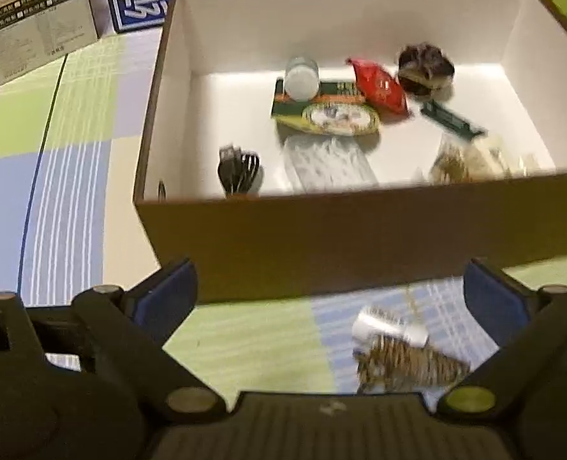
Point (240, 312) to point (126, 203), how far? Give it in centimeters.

Roughly 13.3 cm.

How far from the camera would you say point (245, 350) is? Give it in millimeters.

Somewhere near 311 mm.

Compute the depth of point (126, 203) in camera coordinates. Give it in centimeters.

I'd estimate 37.3 cm.

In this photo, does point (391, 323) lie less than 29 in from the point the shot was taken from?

yes

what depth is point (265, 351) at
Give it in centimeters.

31.1 cm or so.

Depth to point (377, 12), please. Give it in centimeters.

I'd say 40.1 cm.

